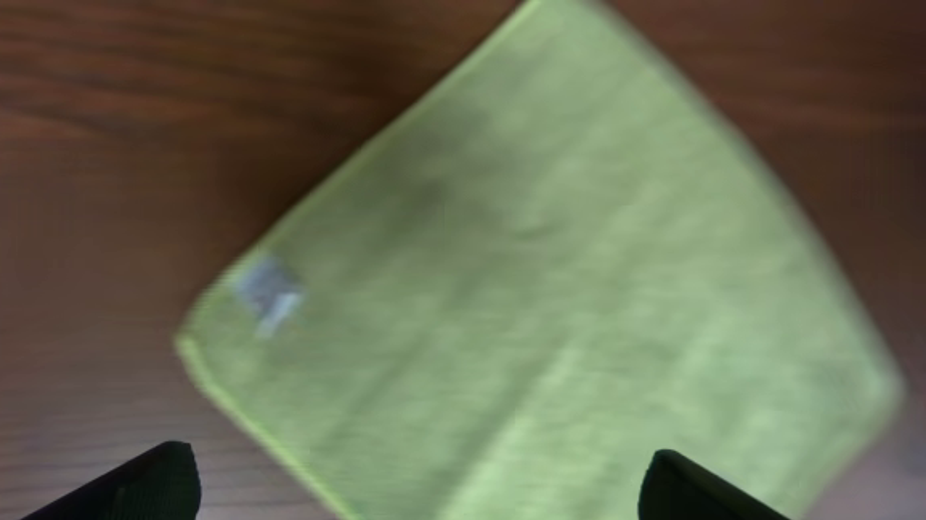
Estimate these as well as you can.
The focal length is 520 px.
[INFO] Euclidean distance to the small white tag at (268,296) from fingertips: 15.2 centimetres.
